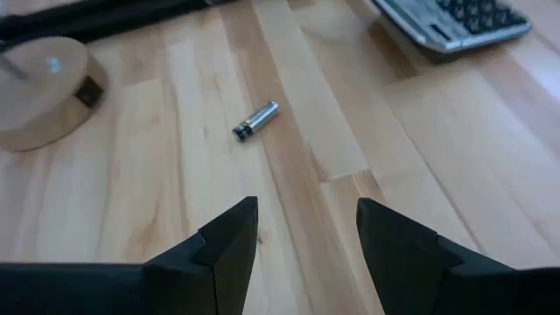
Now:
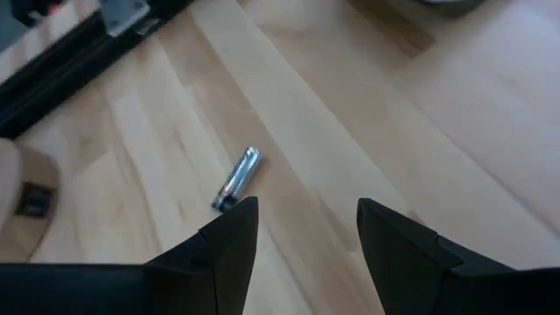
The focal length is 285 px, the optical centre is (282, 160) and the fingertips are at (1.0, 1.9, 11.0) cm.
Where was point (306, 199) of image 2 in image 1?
[301, 147]
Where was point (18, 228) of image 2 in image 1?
[71, 107]
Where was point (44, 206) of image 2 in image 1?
[94, 98]
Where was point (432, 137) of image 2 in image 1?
[398, 134]
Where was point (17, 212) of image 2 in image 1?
[75, 95]
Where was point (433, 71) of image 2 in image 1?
[410, 93]
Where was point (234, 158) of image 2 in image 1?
[256, 106]
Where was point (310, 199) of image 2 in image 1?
[303, 146]
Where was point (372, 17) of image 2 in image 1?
[380, 46]
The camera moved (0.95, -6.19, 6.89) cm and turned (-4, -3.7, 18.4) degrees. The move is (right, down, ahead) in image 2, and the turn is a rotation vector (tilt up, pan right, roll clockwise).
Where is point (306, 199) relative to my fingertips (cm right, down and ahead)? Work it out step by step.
In image 1: (301, 147)
Lens distortion: small
Corrected for the turn = (301, 147) rotated by (4, 3.7, -18.4) degrees = (311, 119)
Parallax in y = 119 - 199 = -80 px
Pixels from centre = 119 - 160 = -41 px
Depth = (focal length * move down - pixels from centre * move ahead) / parallax = (285 * (-6.19) - (-41) * 6.89) / (-80) = (-1764.15 - (-282.49)) / (-80) = -1481.66 / (-80) = 18.5 cm
Right of the camera = (x - centre x) * depth / focal length = (306 - 282) * 18.5 / 285 = 1.6 cm
Down from the camera = (y - centre y) * depth / focal length = (199 - 160) * 18.5 / 285 = 2.5 cm
Offset = (right, down, depth) - fingertips = (1.6, 2.5, 18.5) - (1.0, 1.9, 11.0) = (0.6, 0.6, 7.5) cm
Would the fingertips close on that exact spot? no
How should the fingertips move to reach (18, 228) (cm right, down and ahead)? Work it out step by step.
In image 1: (71, 107)
Lens distortion: small
Corrected for the turn = (71, 107) rotated by (4, 3.7, -18.4) degrees = (88, 154)
Parallax in y = 154 - 228 = -74 px
Pixels from centre = 154 - 160 = -6 px
Depth = (focal length * move down - pixels from centre * move ahead) / parallax = (285 * (-6.19) - (-6) * 6.89) / (-74) = (-1764.15 - (-41.34)) / (-74) = -1722.81 / (-74) = 23.3 cm
Right of the camera: about -21.9 cm
Down from the camera: about 5.6 cm
Offset = (right, down, depth) - fingertips = (-21.9, 5.6, 23.3) - (1.0, 1.9, 11.0) = (-22.9, 3.7, 12.3) cm
Would the fingertips close on that exact spot? no
